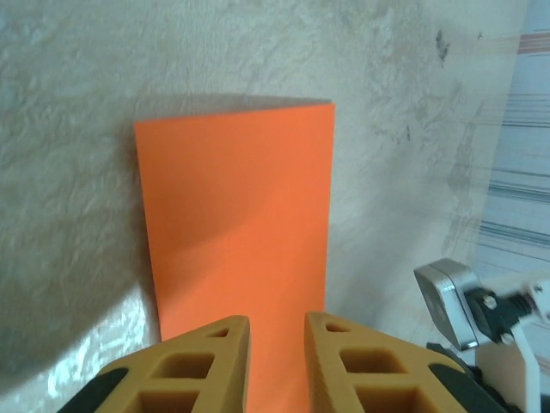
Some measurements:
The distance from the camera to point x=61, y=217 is 8 cm.
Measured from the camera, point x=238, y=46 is 11 cm away.
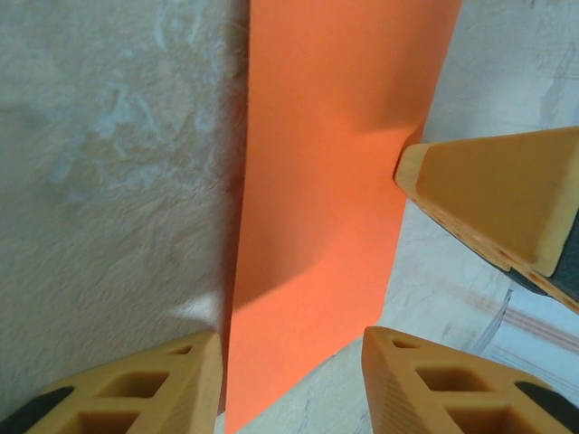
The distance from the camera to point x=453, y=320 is 32 cm.
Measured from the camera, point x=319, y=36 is 9 cm away.
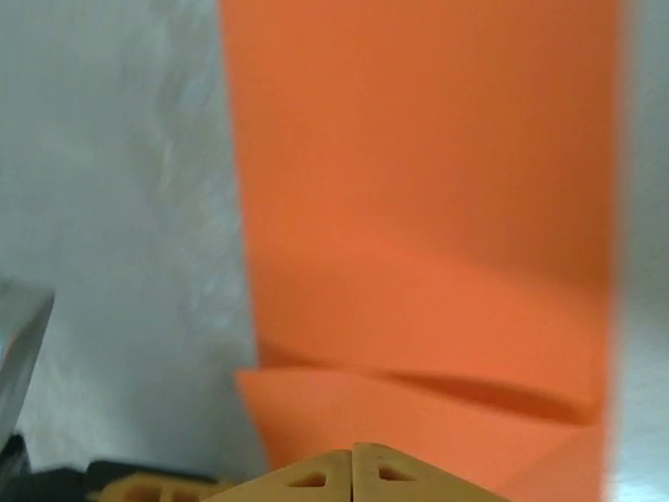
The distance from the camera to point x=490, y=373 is 13 cm.
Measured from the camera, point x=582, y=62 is 11 cm away.
